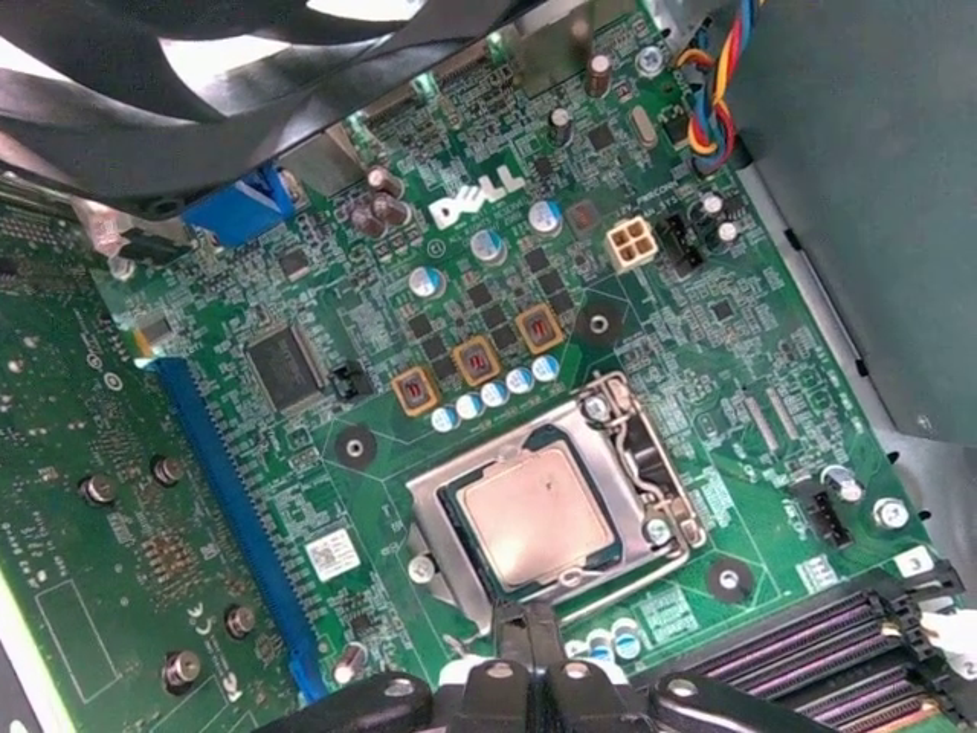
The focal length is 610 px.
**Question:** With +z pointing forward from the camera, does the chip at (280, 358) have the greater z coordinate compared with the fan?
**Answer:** yes

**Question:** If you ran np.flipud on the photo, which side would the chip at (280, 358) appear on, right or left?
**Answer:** left

